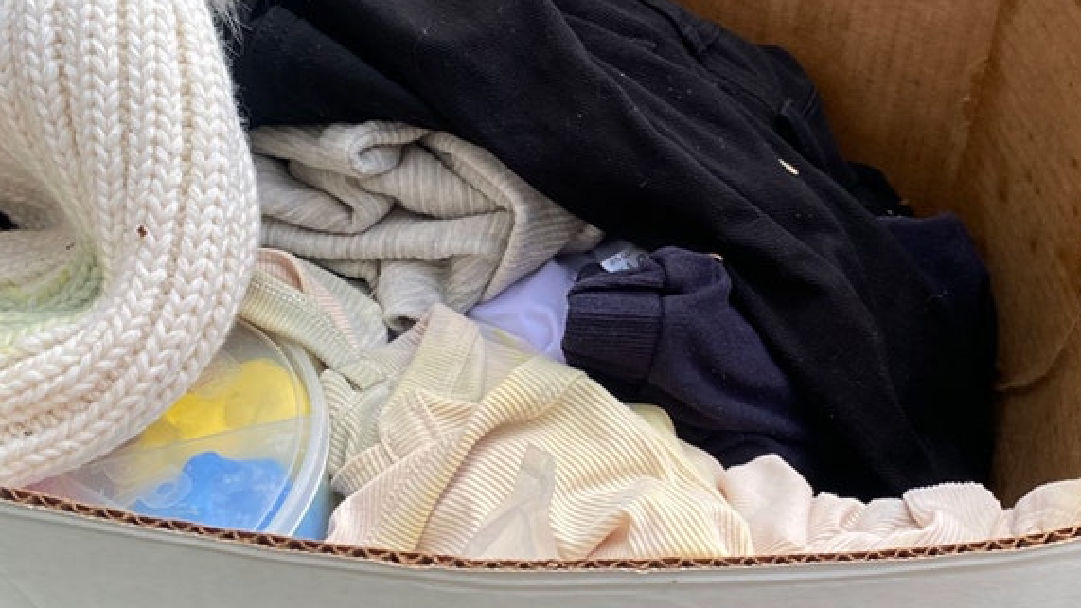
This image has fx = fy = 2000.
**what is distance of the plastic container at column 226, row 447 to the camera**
approx. 21.5 inches

